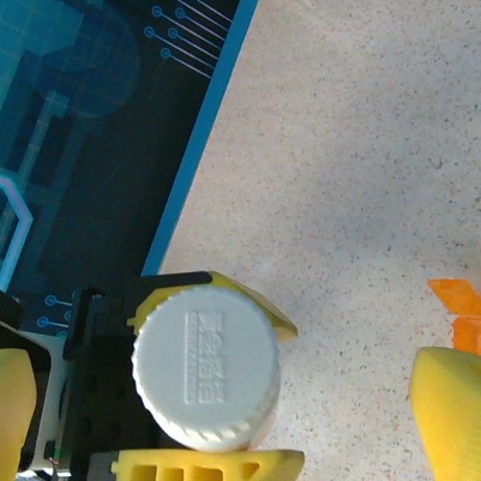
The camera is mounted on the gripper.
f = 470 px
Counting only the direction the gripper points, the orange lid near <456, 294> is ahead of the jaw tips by 185 mm.
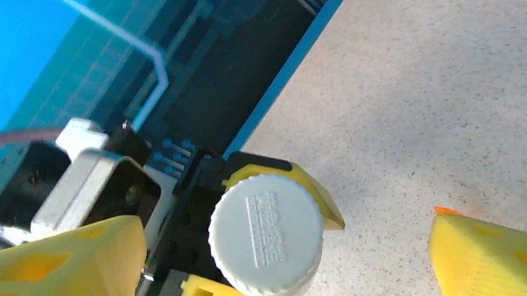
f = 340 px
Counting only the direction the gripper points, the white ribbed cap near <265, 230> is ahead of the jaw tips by 21 mm.
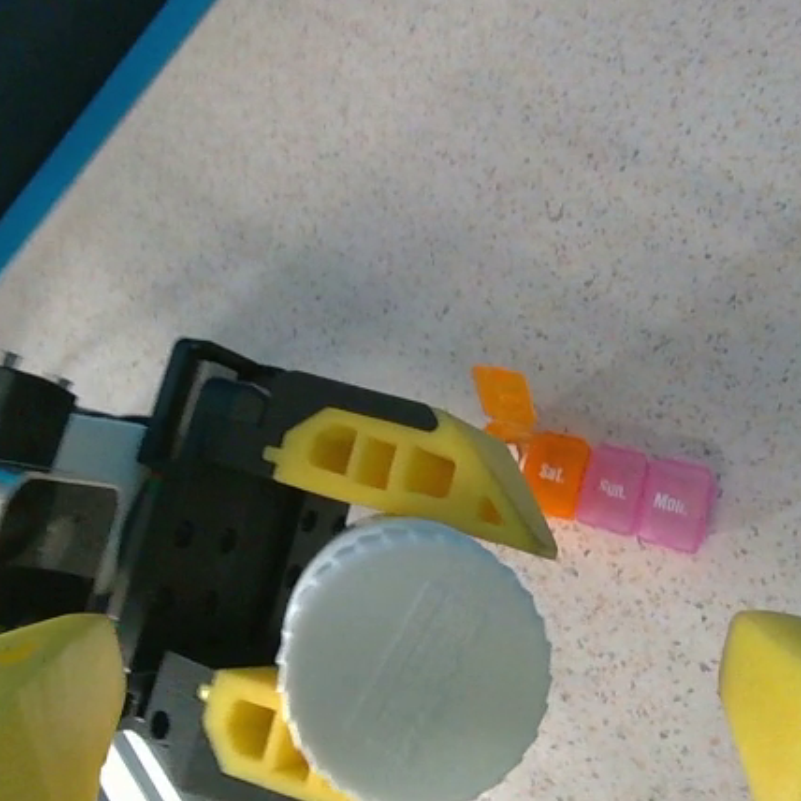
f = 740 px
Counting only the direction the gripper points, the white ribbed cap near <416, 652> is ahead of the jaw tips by 11 mm.
